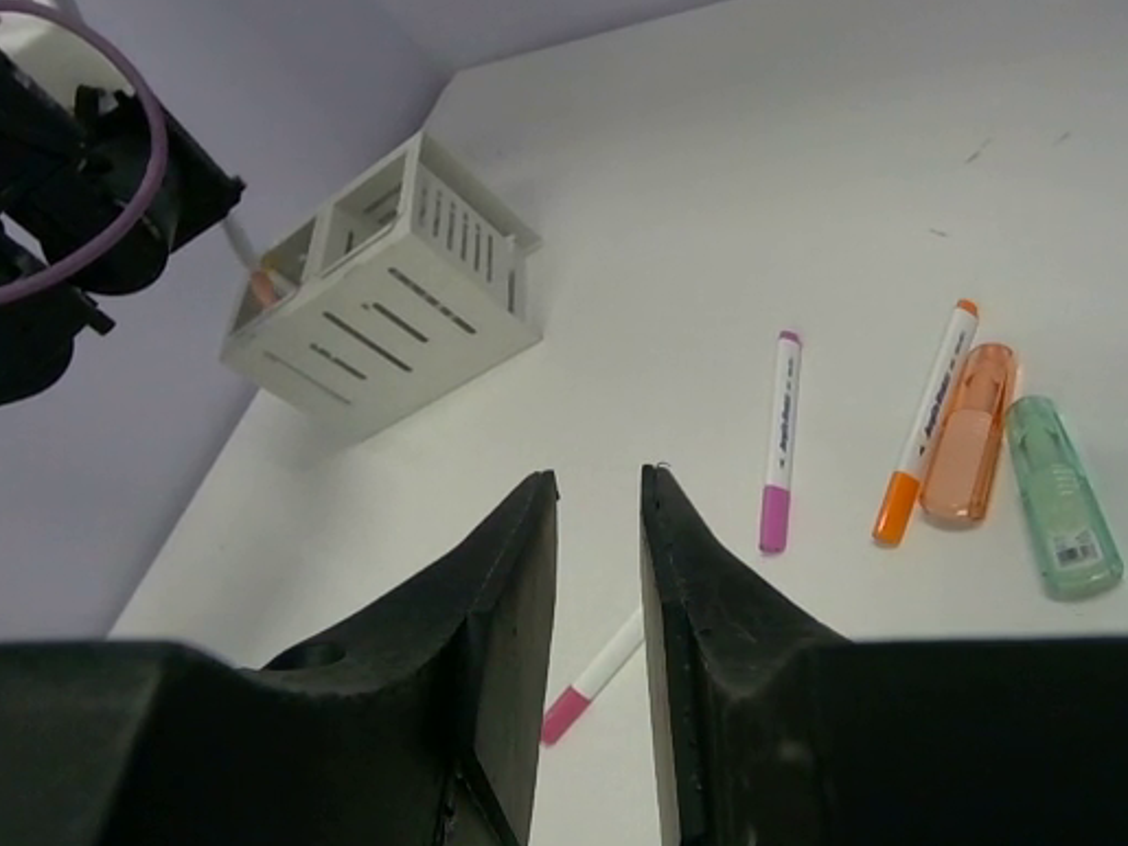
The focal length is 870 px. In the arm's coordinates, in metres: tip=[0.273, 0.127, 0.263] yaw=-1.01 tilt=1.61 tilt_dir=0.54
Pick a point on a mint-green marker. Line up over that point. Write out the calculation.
Mint-green marker: pixel (1074, 549)
Spot straight below the gripper: (1010, 816)
Error right in the image ≈ 0.053 m
Error up in the image ≈ 0.078 m
Image right, in the arm's axes = (cos(yaw), sin(yaw)) = (cos(-1.01), sin(-1.01)) = (0.532, -0.847)
Image up, in the arm's axes = (-sin(yaw), cos(yaw)) = (0.847, 0.532)
Move = error right × image right + error up × image up = 0.053 × (0.532, -0.847) + 0.078 × (0.847, 0.532) = (0.094, -0.003) m
Goal = tip + move = (0.273, 0.127) + (0.094, -0.003) = (0.367, 0.124) m
Length of the move = √(0.094² + (-0.003)²) = 0.094 m
Already lined up (within 0.02 m)? 0.094 ≥ 0.02, so no
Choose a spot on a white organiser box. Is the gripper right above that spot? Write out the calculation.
White organiser box: pixel (408, 268)
Spot straight below the gripper: (1010, 816)
Error right in the image ≈ -0.243 m
Error up in the image ≈ 0.335 m
Image right, in the arm's axes = (cos(yaw), sin(yaw)) = (cos(-1.01), sin(-1.01)) = (0.532, -0.847)
Image up, in the arm's axes = (-sin(yaw), cos(yaw)) = (0.847, 0.532)
Move = error right × image right + error up × image up = -0.243 × (0.532, -0.847) + 0.335 × (0.847, 0.532) = (0.154, 0.384) m
Goal = tip + move = (0.273, 0.127) + (0.154, 0.384) = (0.427, 0.511) m
Length of the move = √(0.154² + 0.384²) = 0.414 m
Lined up (within 0.02 m)? 0.414 ≥ 0.02, so no
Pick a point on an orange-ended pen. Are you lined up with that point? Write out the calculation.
Orange-ended pen: pixel (903, 483)
Spot straight below the gripper: (1010, 816)
Error right in the image ≈ -0.002 m
Error up in the image ≈ 0.131 m
Image right, in the arm's axes = (cos(yaw), sin(yaw)) = (cos(-1.01), sin(-1.01)) = (0.532, -0.847)
Image up, in the arm's axes = (-sin(yaw), cos(yaw)) = (0.847, 0.532)
Move = error right × image right + error up × image up = -0.002 × (0.532, -0.847) + 0.131 × (0.847, 0.532) = (0.110, 0.071) m
Goal = tip + move = (0.273, 0.127) + (0.110, 0.071) = (0.383, 0.198) m
Length of the move = √(0.110² + 0.071²) = 0.131 m
Lined up (within 0.02 m)? 0.131 ≥ 0.02, so no
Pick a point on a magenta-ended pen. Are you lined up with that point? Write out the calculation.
Magenta-ended pen: pixel (787, 351)
Spot straight below the gripper: (1010, 816)
Error right in the image ≈ -0.043 m
Error up in the image ≈ 0.234 m
Image right, in the arm's axes = (cos(yaw), sin(yaw)) = (cos(-1.01), sin(-1.01)) = (0.532, -0.847)
Image up, in the arm's axes = (-sin(yaw), cos(yaw)) = (0.847, 0.532)
Move = error right × image right + error up × image up = -0.043 × (0.532, -0.847) + 0.234 × (0.847, 0.532) = (0.175, 0.161) m
Goal = tip + move = (0.273, 0.127) + (0.175, 0.161) = (0.448, 0.288) m
Length of the move = √(0.175² + 0.161²) = 0.238 m
Lined up (within 0.02 m)? 0.238 ≥ 0.02, so no
